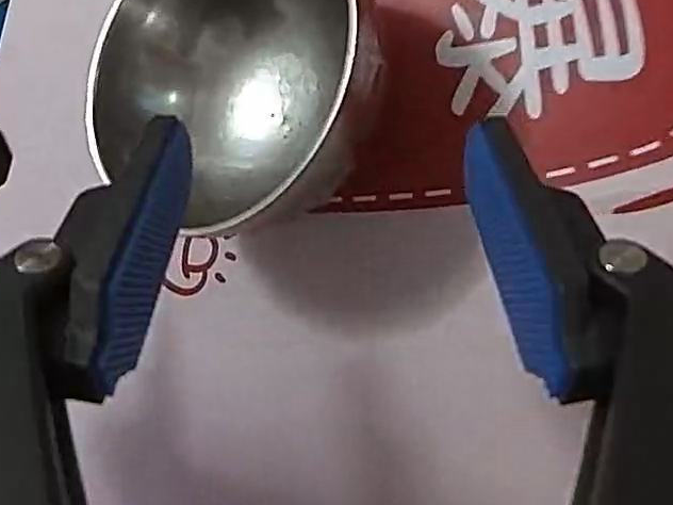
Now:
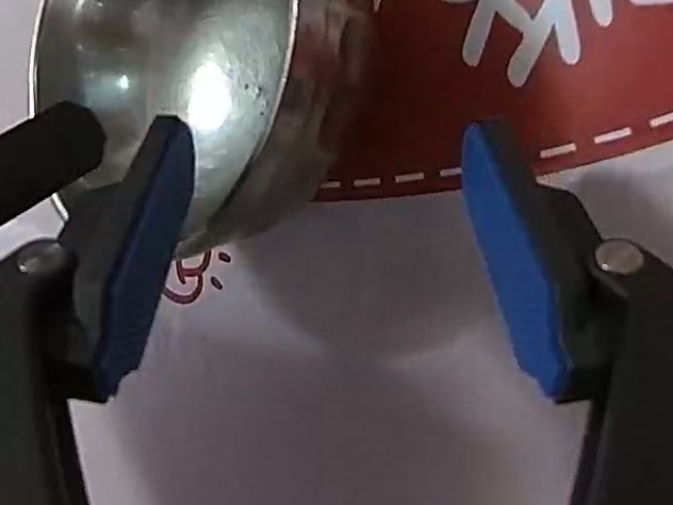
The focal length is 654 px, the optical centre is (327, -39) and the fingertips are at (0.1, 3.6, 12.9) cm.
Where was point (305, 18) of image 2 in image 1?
[355, 62]
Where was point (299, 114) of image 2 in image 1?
[339, 136]
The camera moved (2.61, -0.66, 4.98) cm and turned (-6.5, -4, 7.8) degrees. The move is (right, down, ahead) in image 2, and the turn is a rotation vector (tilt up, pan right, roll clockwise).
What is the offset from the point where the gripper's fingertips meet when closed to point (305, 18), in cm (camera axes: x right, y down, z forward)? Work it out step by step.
Match in image 1: (355, 62)
Lens distortion: small
Corrected for the turn = (355, 62) rotated by (6.5, 4, -7.8) degrees = (409, -20)
Parallax in x = 409 - 305 = 104 px
Pixels from centre = 409 - 327 = 82 px
Depth = (focal length · move right - pixels from centre · move ahead) / parallax = (654 · 2.61 - 82 · 4.98) / 104 = (1706.94 - 408.36) / 104 = 1298.58 / 104 = 12.5 cm
Right of the camera = (x - centre x) · depth / focal length = (305 - 327) · 12.5 / 654 = -0.4 cm
Down from the camera = (y - centre y) · depth / focal length = (18 - (-39)) · 12.5 / 654 = 1.1 cm
From the fingertips = (right, down, depth) - fingertips = (-0.4, 1.1, 12.5) - (0.1, 3.6, 12.9) = (-0.5, -2.5, -0.4) cm
Between the fingers? no
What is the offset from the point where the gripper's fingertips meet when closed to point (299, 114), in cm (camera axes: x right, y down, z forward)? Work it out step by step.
Match in image 1: (339, 136)
Lens distortion: small
Corrected for the turn = (339, 136) rotated by (6.5, 4, -7.8) degrees = (402, 53)
Parallax in x = 402 - 299 = 103 px
Pixels from centre = 402 - 327 = 75 px
Depth = (focal length · move right - pixels from centre · move ahead) / parallax = (654 · 2.61 - 75 · 4.98) / 103 = (1706.94 - 373.5) / 103 = 1333.44 / 103 = 12.9 cm
Right of the camera = (x - centre x) · depth / focal length = (299 - 327) · 12.9 / 654 = -0.6 cm
Down from the camera = (y - centre y) · depth / focal length = (114 - (-39)) · 12.9 / 654 = 3.0 cm
From the fingertips = (right, down, depth) - fingertips = (-0.6, 3.0, 12.9) - (0.1, 3.6, 12.9) = (-0.7, -0.6, 0.0) cm
Between the fingers? yes
